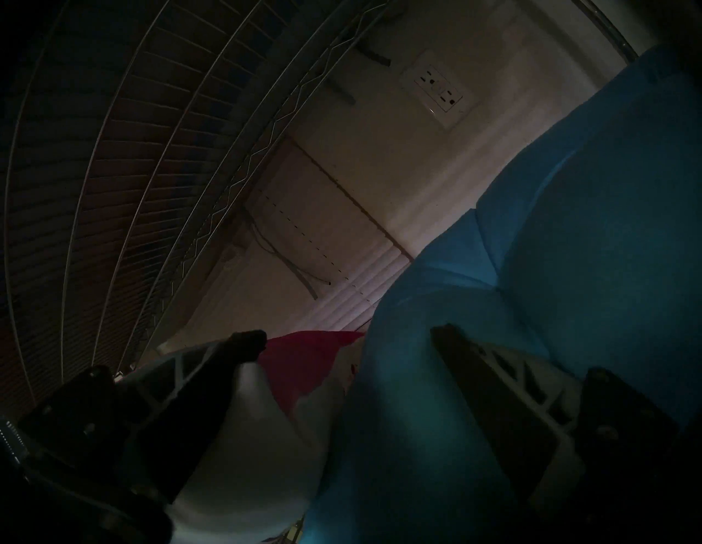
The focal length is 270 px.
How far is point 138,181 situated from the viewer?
0.257m

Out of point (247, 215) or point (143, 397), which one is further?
point (247, 215)

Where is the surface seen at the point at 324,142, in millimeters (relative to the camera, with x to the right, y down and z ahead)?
(-37, -207, 436)

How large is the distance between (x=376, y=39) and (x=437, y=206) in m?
0.278

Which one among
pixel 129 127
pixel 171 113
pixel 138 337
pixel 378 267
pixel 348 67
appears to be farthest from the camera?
pixel 138 337

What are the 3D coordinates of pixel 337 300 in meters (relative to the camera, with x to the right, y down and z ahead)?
(-0.018, 0.068, 0.545)

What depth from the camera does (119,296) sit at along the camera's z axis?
38.7 centimetres

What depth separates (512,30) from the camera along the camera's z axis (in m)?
0.320

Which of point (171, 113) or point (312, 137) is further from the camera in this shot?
point (312, 137)

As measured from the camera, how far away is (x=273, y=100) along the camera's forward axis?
0.333 meters

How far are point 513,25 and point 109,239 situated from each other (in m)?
0.637

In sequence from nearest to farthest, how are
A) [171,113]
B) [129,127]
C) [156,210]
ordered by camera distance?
[129,127] → [171,113] → [156,210]

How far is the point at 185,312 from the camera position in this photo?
2.201 ft

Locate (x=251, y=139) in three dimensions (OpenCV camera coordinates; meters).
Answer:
(-0.137, -0.183, 0.368)

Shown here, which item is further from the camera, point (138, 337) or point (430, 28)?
point (138, 337)

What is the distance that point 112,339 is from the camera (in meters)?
0.462

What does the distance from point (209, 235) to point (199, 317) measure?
0.279 m

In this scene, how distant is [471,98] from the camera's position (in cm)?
36.7

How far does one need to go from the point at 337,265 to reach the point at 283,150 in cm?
23.1

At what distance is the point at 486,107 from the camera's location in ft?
1.200

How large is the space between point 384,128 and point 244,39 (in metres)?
0.245

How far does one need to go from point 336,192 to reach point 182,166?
243mm

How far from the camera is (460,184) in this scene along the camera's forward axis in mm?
411
